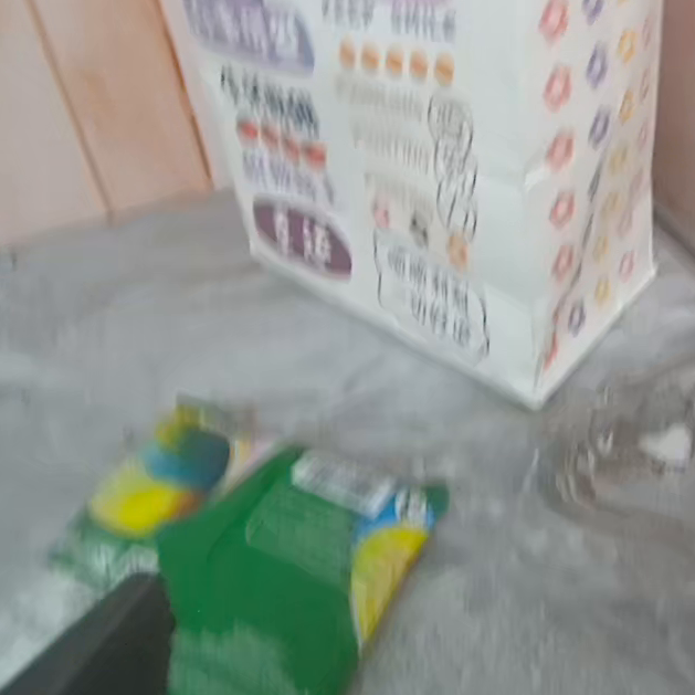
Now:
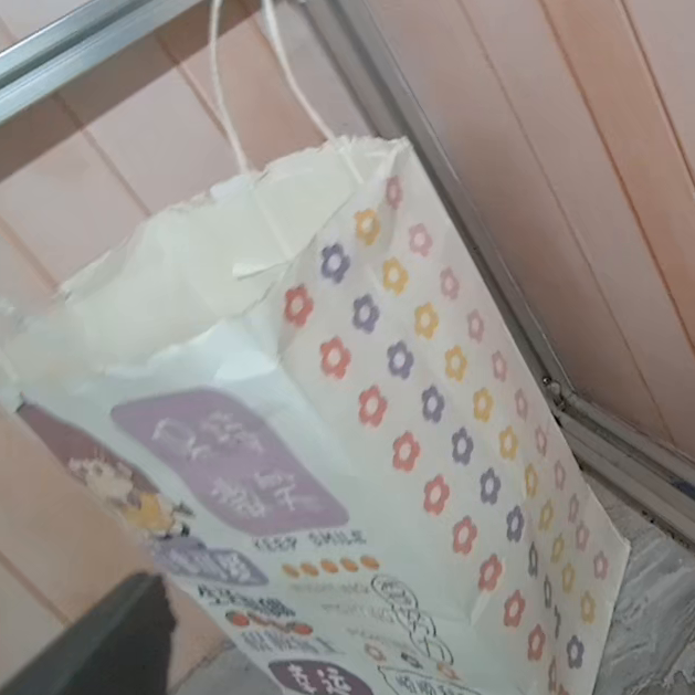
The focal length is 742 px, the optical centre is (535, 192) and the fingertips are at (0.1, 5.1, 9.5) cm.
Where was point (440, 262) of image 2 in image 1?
out of view
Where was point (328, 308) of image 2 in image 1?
out of view
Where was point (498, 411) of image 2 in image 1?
[632, 7]
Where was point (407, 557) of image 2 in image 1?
[496, 68]
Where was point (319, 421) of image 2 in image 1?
out of view
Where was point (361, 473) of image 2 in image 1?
out of view
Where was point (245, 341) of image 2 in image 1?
out of view
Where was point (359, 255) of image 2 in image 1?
out of view
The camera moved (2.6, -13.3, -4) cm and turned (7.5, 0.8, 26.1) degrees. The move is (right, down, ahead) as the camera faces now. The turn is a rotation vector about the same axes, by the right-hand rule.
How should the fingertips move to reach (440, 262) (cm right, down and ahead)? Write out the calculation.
In image 1: out of view, so can't triangulate
Depth ≈ 32.9 cm
Right of the camera ≈ -4.2 cm
Down from the camera ≈ 2.9 cm
Offset = (right, down, depth) - fingertips = (-4.2, 2.9, 32.9) - (0.1, 5.1, 9.5) = (-4.3, -2.2, 23.4) cm
Between the fingers? no
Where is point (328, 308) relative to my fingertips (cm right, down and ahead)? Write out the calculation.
In image 1: out of view, so can't triangulate
Depth ≈ 27.6 cm
Right of the camera ≈ -7.7 cm
Down from the camera ≈ 4.0 cm
Offset = (right, down, depth) - fingertips = (-7.7, 4.0, 27.6) - (0.1, 5.1, 9.5) = (-7.8, -1.1, 18.1) cm
Between the fingers? no
